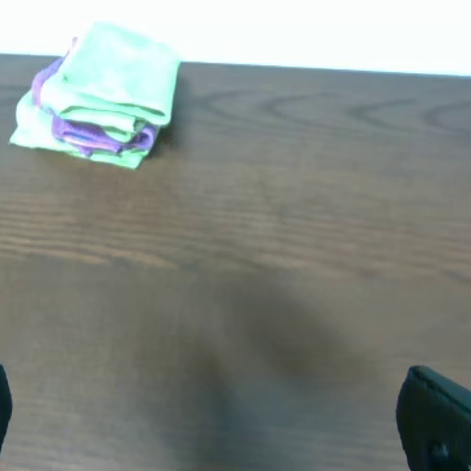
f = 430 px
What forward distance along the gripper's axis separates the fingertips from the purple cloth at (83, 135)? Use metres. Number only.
0.365

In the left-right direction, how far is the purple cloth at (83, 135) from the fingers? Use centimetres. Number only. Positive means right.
-11.9

